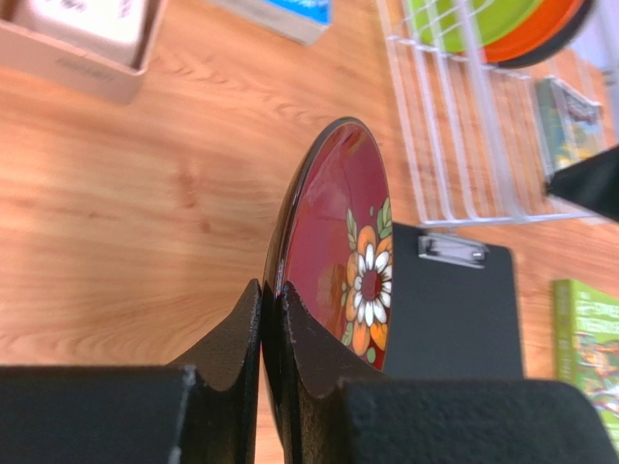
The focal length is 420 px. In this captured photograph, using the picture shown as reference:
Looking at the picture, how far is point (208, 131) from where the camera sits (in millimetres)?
317

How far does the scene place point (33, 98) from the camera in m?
0.25

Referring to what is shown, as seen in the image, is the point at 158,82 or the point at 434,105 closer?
the point at 158,82

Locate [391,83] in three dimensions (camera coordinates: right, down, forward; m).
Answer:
(0.087, -0.160, 0.459)

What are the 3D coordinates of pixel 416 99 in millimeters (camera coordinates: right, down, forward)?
(119, -148, 481)

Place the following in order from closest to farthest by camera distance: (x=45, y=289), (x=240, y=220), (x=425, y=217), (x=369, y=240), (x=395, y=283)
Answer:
1. (x=369, y=240)
2. (x=45, y=289)
3. (x=240, y=220)
4. (x=395, y=283)
5. (x=425, y=217)

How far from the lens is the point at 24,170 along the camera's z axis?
23.8 centimetres

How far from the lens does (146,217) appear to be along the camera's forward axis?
0.906 feet

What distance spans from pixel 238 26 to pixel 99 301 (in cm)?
25.4

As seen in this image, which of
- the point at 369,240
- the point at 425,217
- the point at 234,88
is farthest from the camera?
the point at 425,217

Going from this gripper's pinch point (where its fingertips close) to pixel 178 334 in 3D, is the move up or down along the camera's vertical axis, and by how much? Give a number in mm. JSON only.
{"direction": "down", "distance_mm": 48}

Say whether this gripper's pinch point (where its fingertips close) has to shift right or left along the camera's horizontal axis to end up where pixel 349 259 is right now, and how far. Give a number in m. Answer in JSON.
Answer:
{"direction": "right", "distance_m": 0.032}

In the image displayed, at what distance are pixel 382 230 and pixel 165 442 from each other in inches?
7.72

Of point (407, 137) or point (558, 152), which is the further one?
point (558, 152)

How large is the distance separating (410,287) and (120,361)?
0.882 feet

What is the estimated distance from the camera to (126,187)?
272mm

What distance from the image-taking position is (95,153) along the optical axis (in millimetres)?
264

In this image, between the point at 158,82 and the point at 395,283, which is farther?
the point at 395,283

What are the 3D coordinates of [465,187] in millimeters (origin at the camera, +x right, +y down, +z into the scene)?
(178, -51, 499)

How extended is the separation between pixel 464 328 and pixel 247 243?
0.848ft

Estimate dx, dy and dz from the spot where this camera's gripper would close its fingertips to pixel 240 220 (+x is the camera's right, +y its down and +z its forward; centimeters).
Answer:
(-4.0, -2.9, 17.0)

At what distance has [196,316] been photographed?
0.927 ft

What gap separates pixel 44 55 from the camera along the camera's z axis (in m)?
0.23

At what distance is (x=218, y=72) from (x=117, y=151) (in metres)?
0.11

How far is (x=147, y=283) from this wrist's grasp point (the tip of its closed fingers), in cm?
15.2

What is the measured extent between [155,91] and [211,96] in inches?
1.74

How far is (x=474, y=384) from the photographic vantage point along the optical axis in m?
0.04
